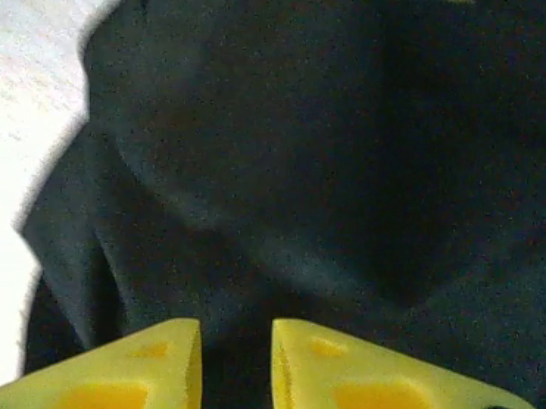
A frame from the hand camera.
How far does the black cloth at (x=449, y=183) sit to either side of the jaws? A rough figure will do. -> Right: 7 centimetres.
Is the gripper going to be short of the black cloth at (x=449, y=183) even after moving 16 centimetres in the direction it points? Yes or no? -> No.
